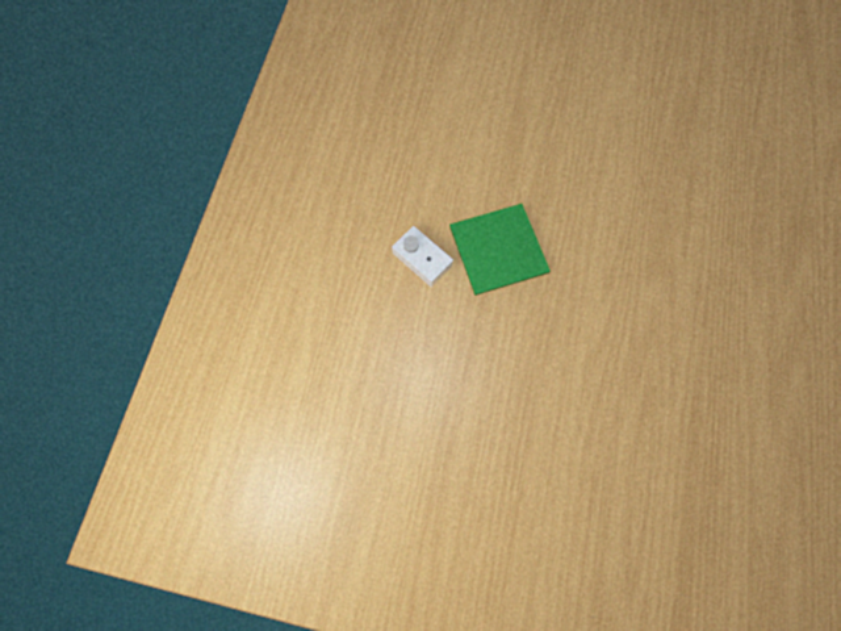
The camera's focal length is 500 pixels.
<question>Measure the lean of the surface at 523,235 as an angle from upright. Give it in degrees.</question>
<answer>about 90 degrees</answer>
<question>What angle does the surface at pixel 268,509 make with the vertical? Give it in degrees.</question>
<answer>about 90 degrees</answer>
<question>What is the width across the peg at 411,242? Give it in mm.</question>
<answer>about 20 millimeters</answer>
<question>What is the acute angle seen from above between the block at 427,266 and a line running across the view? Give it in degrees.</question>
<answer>about 43 degrees</answer>
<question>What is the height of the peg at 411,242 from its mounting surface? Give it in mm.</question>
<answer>about 10 millimeters</answer>
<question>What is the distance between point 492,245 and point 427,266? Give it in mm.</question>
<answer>about 91 millimeters</answer>
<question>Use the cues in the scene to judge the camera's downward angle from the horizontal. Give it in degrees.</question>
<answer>about 74 degrees</answer>
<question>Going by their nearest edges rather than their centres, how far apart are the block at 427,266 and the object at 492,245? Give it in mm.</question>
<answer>about 14 millimeters</answer>
